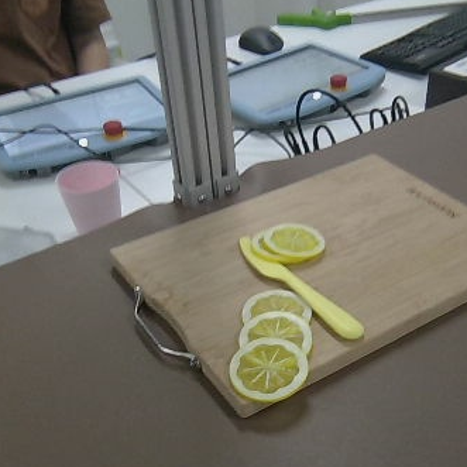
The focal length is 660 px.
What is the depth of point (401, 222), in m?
0.64
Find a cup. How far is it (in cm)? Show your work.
Position in the image: (89, 182)
Opposite edges: (66, 203), (117, 183)
Apparent size = sqrt((117 - 66)^2 + (203 - 183)^2) = 55 px
Real size ≈ 6.5 cm
Distance from the camera = focal length * real size / apparent size = 660 * 6.5 / 55 = 78.0 cm
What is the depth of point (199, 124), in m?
0.65
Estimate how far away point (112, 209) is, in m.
0.80
